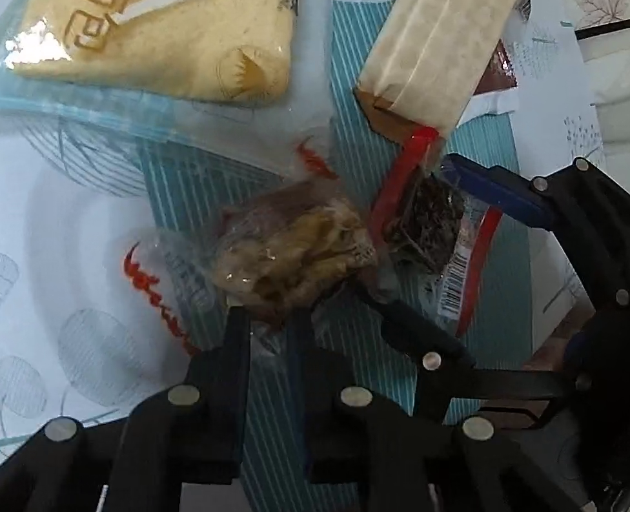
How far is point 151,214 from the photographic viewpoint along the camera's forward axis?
12.8cm

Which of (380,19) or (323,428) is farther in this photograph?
(380,19)

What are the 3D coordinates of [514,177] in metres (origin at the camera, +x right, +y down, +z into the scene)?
(0.091, -0.033, 0.161)

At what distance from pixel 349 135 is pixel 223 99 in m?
0.07

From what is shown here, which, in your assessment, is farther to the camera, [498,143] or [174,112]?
[498,143]

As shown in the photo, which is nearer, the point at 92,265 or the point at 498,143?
the point at 92,265

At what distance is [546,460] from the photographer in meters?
0.11

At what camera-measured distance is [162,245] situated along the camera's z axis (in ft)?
0.43

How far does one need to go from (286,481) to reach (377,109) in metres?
0.17

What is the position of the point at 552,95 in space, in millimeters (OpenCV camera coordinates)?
(211, -130, 279)

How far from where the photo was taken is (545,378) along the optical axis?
0.12 m

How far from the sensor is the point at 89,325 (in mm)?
119

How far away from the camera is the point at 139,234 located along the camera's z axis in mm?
127

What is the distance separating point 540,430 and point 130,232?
161mm

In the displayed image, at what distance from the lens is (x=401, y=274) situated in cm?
18.7

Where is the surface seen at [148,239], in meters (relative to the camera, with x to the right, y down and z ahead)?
(-0.057, -0.005, 0.128)

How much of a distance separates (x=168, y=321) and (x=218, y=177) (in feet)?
0.18

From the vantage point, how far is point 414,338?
146 mm

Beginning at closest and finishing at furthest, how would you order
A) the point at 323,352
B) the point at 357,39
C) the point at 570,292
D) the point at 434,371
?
the point at 323,352 < the point at 434,371 < the point at 357,39 < the point at 570,292

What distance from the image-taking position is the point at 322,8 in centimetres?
15.3

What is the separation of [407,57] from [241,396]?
145 millimetres

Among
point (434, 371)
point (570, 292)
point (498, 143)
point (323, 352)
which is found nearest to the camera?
point (323, 352)

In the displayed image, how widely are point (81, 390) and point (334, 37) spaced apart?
0.18m
